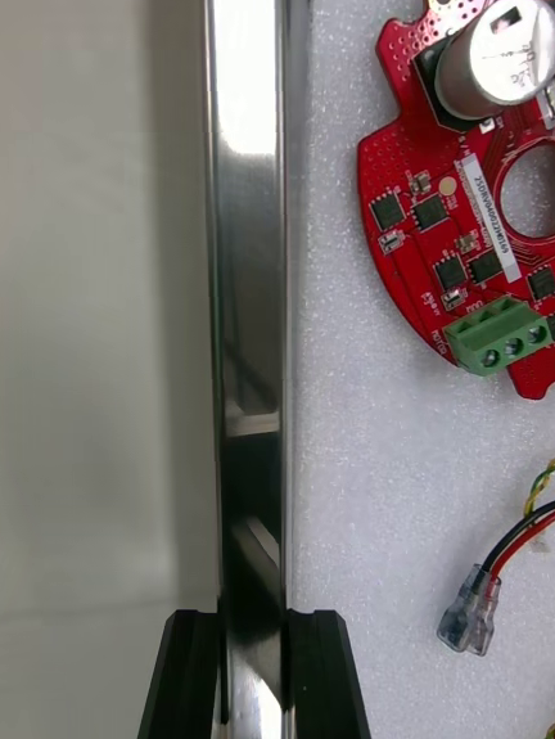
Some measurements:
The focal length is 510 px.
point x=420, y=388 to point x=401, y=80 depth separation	2.1 cm
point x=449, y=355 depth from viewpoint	13.1 cm
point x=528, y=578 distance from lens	15.8 cm
